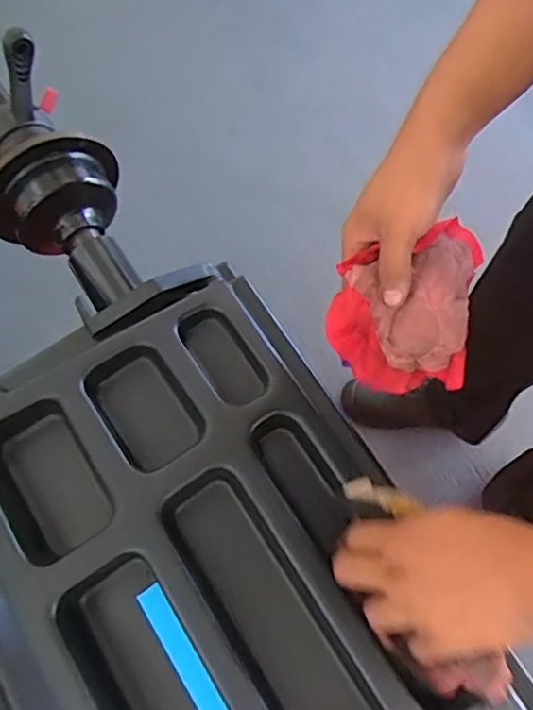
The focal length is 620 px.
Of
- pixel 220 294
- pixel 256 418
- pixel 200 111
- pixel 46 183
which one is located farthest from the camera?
pixel 200 111

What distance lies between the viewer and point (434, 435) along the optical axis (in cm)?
129.1

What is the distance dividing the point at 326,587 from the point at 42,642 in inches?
8.19

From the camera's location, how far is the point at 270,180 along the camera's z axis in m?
1.166

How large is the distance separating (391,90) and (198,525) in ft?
4.747

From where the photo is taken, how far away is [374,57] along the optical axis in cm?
156.2

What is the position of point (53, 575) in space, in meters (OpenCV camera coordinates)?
(-0.153, 0.159, 0.445)

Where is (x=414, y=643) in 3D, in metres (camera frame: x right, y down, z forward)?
(0.099, 0.193, 0.416)

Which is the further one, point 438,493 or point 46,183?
point 438,493

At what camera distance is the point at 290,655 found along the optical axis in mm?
480

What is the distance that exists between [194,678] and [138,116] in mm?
689

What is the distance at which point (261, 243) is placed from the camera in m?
1.177

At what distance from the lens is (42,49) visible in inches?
27.36

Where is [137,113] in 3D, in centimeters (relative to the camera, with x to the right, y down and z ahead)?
(-17.5, -32.8, 83.1)

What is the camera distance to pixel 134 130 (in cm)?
84.7

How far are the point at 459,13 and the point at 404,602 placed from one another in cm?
170.6

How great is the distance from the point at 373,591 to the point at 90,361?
28.9 cm

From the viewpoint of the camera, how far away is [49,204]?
71.1 cm

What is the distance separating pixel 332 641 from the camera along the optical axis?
0.474 meters

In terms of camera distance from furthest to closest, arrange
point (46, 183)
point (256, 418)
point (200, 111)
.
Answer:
point (200, 111), point (46, 183), point (256, 418)

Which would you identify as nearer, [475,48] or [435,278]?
[475,48]

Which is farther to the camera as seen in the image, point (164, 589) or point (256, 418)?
point (256, 418)

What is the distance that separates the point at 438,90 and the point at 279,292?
2.679 feet
